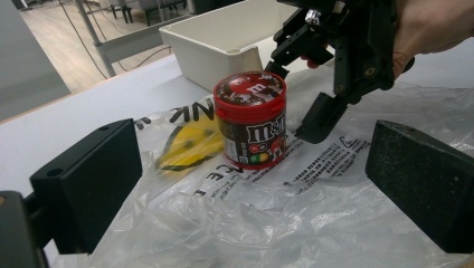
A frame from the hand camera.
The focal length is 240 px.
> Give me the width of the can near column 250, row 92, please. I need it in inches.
2
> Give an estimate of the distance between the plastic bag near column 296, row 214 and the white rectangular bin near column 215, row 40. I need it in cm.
37
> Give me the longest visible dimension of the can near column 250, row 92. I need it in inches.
4
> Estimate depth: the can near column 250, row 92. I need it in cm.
20
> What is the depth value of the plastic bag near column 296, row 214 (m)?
0.15
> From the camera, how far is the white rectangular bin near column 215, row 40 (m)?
0.44
